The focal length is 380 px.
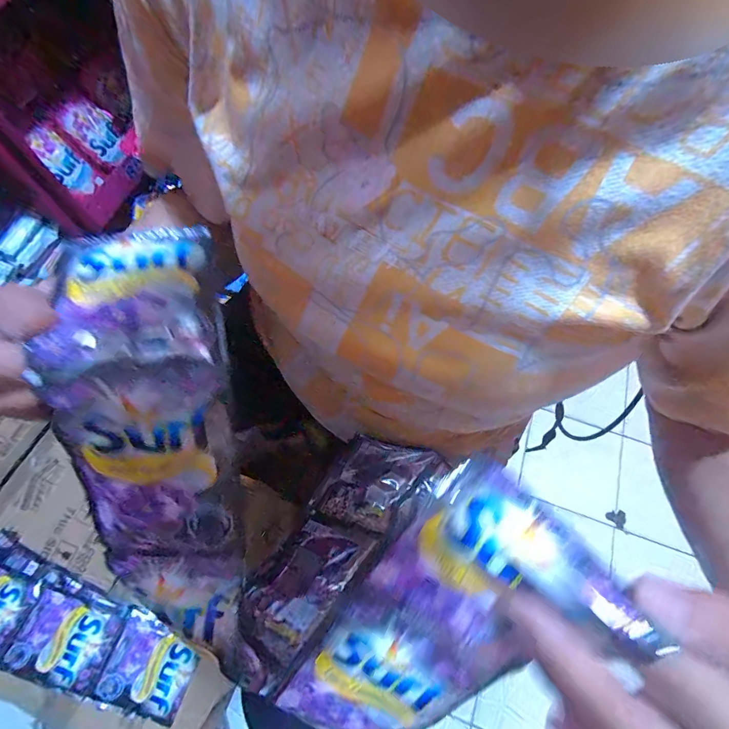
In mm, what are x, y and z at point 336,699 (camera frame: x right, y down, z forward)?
(-16, 192, 217)

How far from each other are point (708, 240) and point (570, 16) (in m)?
0.09

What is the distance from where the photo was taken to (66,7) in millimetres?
572

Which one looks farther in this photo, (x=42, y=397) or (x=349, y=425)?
(x=349, y=425)

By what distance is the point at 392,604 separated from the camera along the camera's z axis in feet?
0.62

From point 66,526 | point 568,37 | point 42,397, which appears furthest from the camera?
point 66,526

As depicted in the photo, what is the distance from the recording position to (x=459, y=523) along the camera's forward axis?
0.545 ft

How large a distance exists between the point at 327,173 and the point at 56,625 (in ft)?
1.96

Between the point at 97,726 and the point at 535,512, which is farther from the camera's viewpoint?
the point at 97,726

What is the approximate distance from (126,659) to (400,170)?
0.60 meters

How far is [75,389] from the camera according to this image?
0.18 metres

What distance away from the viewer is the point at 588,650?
0.448 feet

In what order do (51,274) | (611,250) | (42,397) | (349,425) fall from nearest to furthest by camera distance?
(611,250)
(42,397)
(349,425)
(51,274)

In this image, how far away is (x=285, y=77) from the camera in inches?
7.10

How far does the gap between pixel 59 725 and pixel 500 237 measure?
0.65 m

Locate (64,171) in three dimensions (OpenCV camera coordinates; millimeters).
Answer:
(-499, -321, 628)

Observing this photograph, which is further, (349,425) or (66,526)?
(66,526)

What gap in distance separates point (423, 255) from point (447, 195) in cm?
3.0

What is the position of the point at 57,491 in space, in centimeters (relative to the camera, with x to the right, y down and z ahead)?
(-44.1, 18.2, 54.1)

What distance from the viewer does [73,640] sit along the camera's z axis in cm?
44.4

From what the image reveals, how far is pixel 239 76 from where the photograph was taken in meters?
0.19

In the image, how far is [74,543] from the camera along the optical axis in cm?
49.8
